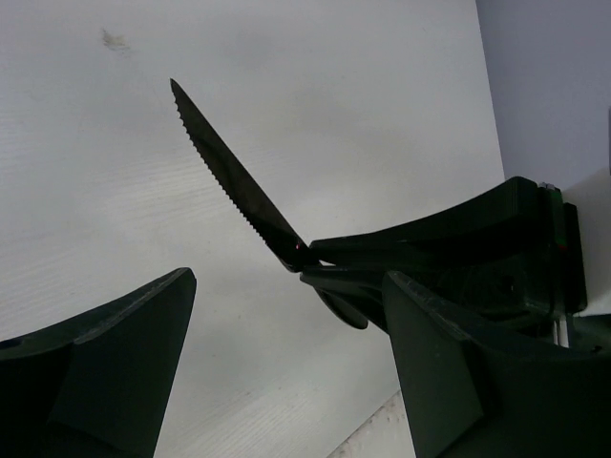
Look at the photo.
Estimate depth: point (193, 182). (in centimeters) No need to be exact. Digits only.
31

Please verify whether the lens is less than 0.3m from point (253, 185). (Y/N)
Y.

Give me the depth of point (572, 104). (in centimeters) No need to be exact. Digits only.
61

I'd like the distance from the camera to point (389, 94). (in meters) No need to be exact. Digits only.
0.48

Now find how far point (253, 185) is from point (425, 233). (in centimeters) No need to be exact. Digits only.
9

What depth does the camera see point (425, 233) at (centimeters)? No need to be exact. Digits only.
18

